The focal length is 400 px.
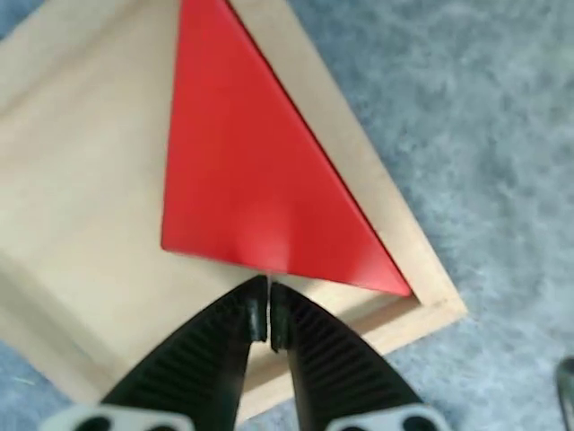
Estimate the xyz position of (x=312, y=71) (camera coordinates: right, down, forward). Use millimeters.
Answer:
(4, -33, 92)

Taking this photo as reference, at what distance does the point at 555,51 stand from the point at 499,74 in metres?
0.013

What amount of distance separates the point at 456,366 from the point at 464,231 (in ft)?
0.155

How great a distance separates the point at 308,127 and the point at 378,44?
24mm

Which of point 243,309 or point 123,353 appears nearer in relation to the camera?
point 243,309

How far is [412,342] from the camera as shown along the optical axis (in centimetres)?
12.4

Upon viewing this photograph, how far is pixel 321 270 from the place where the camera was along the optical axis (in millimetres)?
111

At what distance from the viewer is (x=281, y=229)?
0.107 metres

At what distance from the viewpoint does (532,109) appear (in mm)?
96

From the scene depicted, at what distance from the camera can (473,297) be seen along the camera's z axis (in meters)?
0.116

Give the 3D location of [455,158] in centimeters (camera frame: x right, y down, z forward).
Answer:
(3.9, -1.4, 10.0)

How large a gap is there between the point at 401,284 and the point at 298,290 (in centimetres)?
3.0

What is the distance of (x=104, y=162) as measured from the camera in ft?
0.335

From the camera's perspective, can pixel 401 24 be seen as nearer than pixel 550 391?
Yes

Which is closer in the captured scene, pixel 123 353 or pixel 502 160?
pixel 502 160

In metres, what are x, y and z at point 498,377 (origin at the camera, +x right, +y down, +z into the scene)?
(0.064, 0.051, 0.128)

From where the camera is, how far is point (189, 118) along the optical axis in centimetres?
9.6

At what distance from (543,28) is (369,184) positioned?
5.1 centimetres

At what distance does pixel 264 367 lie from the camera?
131 mm

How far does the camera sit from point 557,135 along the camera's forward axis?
0.098m
